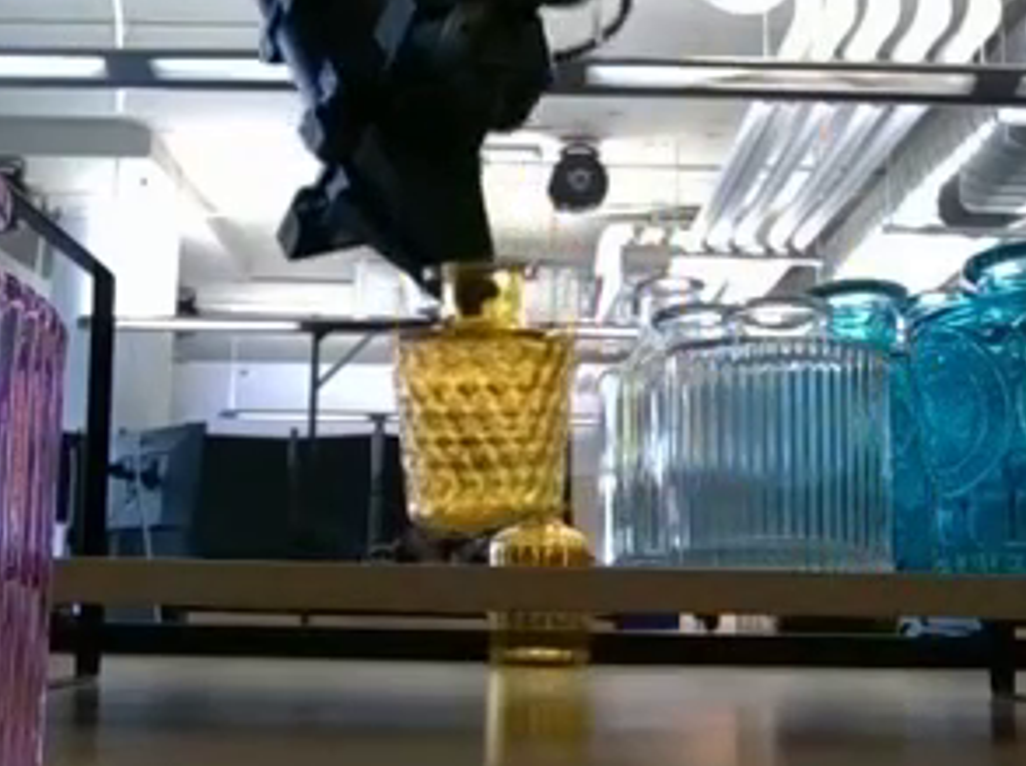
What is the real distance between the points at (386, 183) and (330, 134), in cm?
5.2
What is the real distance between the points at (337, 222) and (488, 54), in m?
0.094
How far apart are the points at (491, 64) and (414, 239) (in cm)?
8.5
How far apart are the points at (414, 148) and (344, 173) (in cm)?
4.1
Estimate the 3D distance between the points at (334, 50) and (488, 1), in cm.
8.3
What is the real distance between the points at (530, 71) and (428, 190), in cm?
8.7
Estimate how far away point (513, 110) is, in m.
0.517
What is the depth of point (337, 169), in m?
0.482
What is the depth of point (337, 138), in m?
0.483
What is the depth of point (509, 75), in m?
0.493
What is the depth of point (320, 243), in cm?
54.3
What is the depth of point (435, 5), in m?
0.381
